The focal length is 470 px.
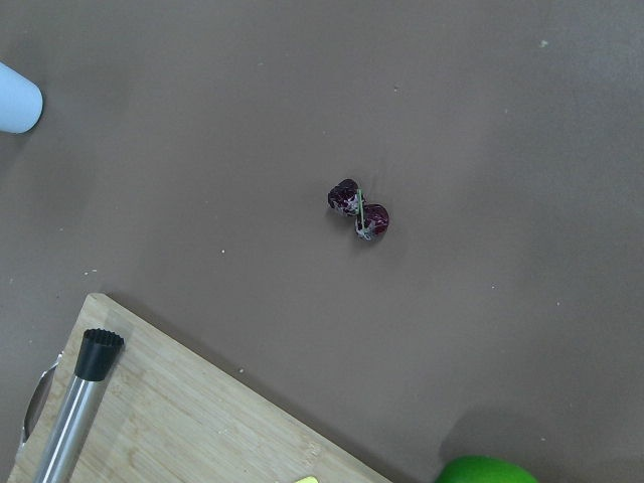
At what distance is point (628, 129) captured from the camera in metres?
0.305

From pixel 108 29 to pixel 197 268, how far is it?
27.3 centimetres

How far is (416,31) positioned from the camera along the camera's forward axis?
362 mm

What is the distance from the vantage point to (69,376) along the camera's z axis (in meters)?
0.419

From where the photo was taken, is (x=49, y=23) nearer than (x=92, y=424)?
No

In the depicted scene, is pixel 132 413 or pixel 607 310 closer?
pixel 607 310

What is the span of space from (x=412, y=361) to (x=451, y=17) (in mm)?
260

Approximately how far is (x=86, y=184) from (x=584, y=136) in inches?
17.19

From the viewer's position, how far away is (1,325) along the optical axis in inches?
18.82

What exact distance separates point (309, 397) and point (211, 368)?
0.270 ft

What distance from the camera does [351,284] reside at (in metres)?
0.357

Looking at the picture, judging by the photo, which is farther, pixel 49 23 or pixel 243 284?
pixel 49 23

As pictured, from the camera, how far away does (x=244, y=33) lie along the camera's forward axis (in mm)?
417

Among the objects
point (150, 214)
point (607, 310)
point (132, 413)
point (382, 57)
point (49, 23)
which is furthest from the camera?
point (49, 23)

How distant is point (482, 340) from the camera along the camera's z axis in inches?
12.65

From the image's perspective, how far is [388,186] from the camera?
1.167ft

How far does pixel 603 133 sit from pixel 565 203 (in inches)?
2.08

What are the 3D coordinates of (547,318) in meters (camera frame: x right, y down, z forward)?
(0.149, 0.052, 0.309)

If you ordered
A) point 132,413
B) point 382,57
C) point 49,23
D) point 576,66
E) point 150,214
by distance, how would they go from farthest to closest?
point 49,23 → point 150,214 → point 132,413 → point 382,57 → point 576,66

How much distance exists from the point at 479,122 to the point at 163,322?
0.309m

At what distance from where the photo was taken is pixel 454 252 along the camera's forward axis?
0.334 meters

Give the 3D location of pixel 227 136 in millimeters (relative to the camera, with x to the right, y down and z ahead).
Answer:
(-84, -91, 410)

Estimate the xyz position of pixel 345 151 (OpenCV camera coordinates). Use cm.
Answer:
(1.8, -7.1, 37.1)
